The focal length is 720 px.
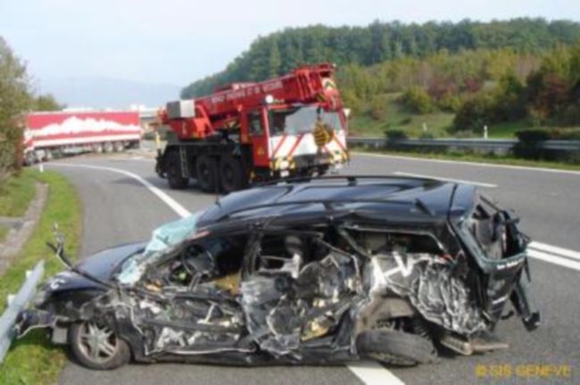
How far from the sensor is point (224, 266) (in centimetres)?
566

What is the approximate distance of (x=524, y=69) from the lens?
75.4 m

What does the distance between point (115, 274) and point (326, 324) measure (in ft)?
5.83

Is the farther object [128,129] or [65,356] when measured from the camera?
[128,129]

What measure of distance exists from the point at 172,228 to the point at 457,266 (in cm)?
237

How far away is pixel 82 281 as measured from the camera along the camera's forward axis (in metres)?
5.73

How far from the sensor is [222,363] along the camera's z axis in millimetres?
5367

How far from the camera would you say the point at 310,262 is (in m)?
5.23

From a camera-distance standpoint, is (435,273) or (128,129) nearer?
(435,273)

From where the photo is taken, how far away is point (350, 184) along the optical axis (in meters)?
6.21

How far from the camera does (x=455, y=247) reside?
492 cm

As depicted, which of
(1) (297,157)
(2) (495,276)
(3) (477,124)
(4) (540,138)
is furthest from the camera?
(3) (477,124)

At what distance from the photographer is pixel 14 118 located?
21.7 meters

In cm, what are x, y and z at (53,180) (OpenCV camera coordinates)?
(-881, -45, 2678)

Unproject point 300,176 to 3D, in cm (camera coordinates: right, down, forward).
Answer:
(24, -39, 1706)

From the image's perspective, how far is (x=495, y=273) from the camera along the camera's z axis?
4969 mm

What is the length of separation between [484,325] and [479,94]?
56.0m

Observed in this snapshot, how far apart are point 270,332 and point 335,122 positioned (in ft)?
40.5

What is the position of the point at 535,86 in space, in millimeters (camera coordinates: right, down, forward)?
(17993, -7739, 52531)

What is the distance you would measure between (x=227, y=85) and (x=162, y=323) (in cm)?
1575

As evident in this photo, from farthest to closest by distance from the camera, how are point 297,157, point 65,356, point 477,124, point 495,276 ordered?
point 477,124, point 297,157, point 65,356, point 495,276

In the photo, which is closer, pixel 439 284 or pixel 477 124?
pixel 439 284

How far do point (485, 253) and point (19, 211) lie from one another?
46.2 ft
